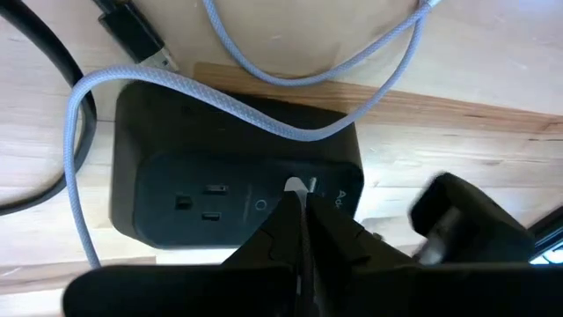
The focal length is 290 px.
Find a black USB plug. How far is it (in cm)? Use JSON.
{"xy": [124, 21], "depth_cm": 11.3}
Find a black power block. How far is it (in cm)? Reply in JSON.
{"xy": [204, 167], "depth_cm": 11.7}
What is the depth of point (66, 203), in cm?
18.4
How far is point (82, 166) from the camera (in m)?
0.166
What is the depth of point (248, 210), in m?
0.131
